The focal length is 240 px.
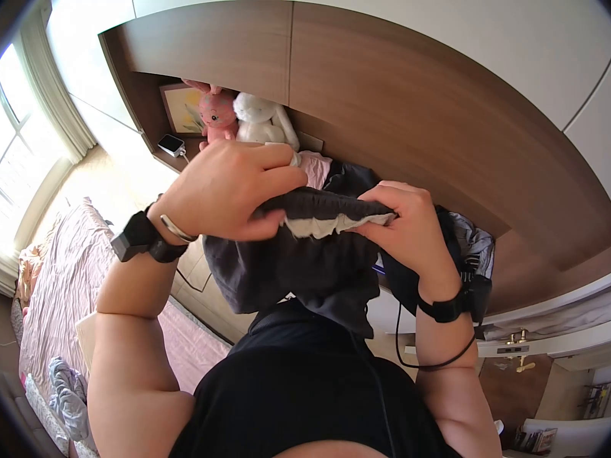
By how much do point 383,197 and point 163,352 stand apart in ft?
1.24

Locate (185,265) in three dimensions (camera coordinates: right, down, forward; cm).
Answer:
(-83.8, 25.3, 146.8)

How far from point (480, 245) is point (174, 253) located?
91.8cm

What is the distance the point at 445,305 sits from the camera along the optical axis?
26.4cm

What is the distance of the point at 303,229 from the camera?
280 mm

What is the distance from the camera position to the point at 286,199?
246 mm

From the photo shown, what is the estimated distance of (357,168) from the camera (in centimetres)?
82.1

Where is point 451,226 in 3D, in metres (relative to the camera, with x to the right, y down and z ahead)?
(0.501, -0.008, 0.698)

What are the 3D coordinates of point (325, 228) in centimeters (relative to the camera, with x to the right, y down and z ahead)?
(2.3, -0.1, 27.5)

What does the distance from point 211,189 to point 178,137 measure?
0.97 metres

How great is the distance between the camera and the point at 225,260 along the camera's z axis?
372 millimetres

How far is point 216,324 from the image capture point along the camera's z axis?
1.47 metres

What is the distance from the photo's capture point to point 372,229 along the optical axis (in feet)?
0.90

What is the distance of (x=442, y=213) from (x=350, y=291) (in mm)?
511

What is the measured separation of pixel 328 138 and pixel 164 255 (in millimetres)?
732

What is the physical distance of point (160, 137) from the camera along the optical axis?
90.5cm

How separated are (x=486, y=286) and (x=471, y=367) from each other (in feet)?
0.50

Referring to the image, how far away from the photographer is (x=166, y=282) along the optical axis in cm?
28.1
